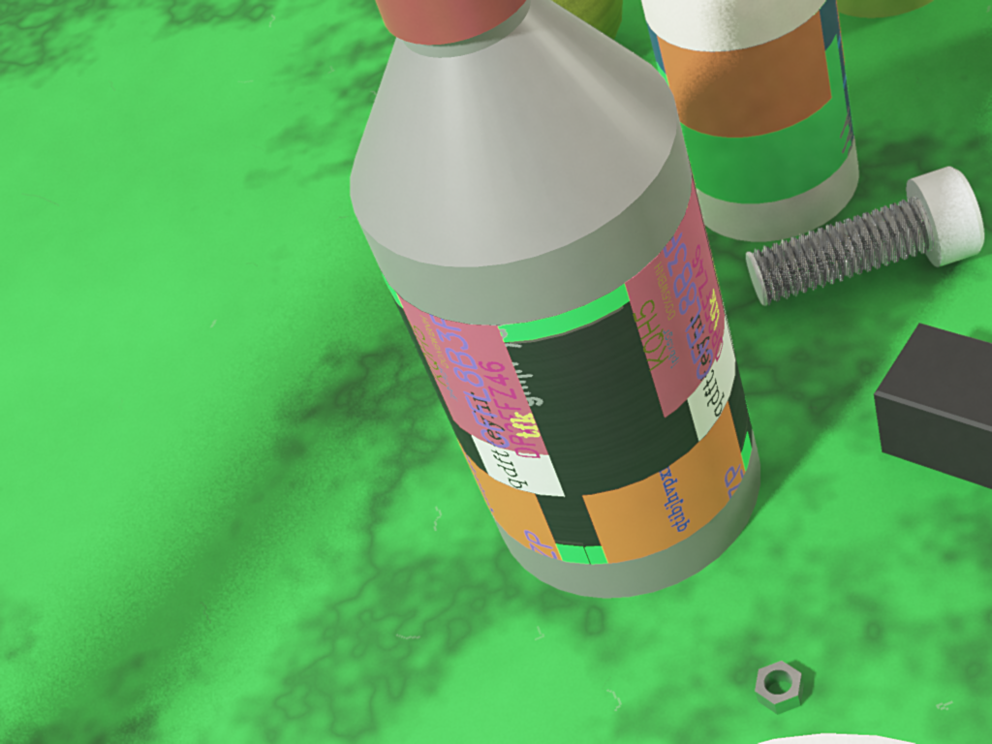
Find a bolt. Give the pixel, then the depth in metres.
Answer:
(876,238), 0.415 metres

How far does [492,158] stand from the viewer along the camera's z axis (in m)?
0.293

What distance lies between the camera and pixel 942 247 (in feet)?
1.345

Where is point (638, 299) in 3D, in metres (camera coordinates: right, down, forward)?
(0.029, -0.015, 0.315)

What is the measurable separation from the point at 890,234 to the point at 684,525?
0.347ft

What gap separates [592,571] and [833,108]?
0.481ft

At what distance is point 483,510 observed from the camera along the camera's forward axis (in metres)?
0.411

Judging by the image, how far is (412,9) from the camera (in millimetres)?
281

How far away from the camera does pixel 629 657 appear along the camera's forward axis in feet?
1.214

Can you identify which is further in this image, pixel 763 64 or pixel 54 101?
pixel 54 101

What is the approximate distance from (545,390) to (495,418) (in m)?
0.017

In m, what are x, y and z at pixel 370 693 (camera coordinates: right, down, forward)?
(-0.031, 0.079, 0.383)

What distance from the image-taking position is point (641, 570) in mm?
373

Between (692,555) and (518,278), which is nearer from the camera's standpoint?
(518,278)

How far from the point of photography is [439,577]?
40.1 cm

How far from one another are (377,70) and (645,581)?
0.253 m

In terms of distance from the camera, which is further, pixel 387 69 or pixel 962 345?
pixel 962 345

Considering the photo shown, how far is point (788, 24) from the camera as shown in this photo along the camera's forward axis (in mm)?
396
